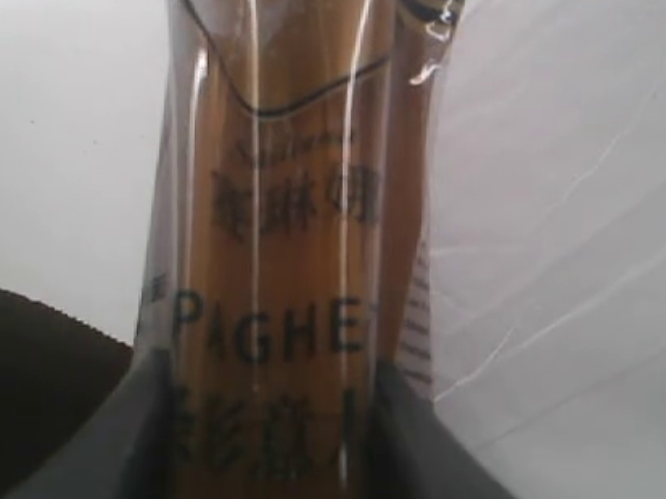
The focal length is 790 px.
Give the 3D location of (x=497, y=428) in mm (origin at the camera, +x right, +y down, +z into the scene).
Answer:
(124, 135, 625)

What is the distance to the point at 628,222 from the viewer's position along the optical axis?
57.2 cm

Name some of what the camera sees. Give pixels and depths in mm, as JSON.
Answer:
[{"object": "spaghetti packet", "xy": [274, 173], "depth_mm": 97}]

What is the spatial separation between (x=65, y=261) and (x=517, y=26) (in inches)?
16.58

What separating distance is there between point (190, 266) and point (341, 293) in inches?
0.75

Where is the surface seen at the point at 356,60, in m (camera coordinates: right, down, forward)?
(0.003, -0.024, 0.099)

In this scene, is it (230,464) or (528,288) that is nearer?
(230,464)

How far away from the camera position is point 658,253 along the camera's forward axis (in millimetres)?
550

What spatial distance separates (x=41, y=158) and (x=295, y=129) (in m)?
0.57

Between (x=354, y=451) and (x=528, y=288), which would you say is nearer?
(x=354, y=451)

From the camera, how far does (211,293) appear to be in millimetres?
97

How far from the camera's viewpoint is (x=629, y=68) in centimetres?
59.3

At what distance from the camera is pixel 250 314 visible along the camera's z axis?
0.10 meters

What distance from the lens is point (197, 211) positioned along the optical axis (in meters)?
0.10

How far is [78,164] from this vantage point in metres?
0.64

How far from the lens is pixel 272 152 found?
0.319 ft

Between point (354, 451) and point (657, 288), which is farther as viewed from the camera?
point (657, 288)

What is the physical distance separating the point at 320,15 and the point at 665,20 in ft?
1.80
